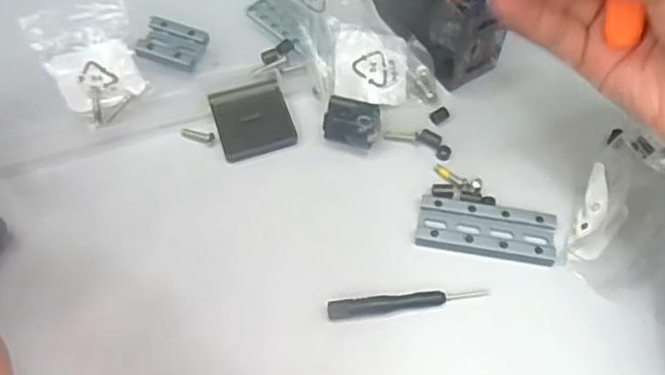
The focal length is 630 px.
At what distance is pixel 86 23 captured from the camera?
34.2 centimetres

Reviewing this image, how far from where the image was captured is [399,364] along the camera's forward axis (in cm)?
26.9

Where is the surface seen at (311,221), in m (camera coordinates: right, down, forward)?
(-0.010, 0.017, 0.306)

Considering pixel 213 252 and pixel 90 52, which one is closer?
pixel 213 252

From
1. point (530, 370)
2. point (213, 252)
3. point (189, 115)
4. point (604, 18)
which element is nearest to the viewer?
point (604, 18)

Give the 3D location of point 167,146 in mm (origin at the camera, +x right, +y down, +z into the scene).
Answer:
(-84, -21, 324)

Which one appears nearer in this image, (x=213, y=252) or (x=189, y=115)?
(x=213, y=252)

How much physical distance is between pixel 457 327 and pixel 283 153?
12.2 centimetres

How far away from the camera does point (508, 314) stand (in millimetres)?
279

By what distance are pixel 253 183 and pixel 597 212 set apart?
164 millimetres

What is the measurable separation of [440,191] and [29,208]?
19.8 cm

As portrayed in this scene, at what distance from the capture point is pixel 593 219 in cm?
28.5

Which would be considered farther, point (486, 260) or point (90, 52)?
point (90, 52)

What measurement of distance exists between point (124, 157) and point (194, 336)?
101 mm

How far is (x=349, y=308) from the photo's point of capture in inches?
10.90

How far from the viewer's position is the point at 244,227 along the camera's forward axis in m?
0.304

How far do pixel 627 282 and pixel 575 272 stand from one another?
0.023 metres

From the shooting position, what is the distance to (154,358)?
269 mm

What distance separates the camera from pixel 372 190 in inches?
12.38

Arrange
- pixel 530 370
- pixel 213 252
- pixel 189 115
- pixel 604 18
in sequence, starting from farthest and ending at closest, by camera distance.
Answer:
pixel 189 115, pixel 213 252, pixel 530 370, pixel 604 18

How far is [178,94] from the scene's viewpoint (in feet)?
1.093

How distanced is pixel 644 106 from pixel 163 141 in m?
0.223

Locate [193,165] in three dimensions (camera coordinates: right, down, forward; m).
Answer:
(-0.070, -0.011, 0.320)
